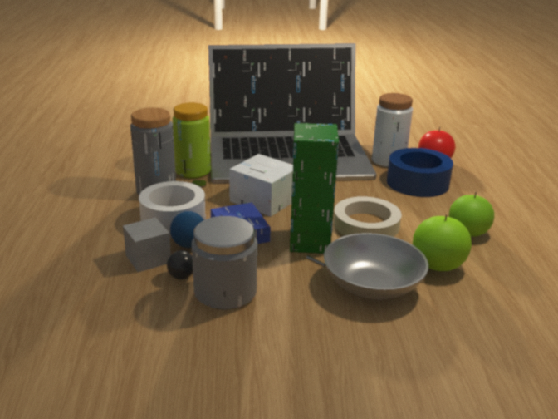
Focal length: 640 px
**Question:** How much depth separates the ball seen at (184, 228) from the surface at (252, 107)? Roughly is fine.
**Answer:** 16 inches

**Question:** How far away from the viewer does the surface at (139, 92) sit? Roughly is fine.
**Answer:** 65 inches

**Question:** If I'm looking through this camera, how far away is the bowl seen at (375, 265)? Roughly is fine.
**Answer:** 37 inches

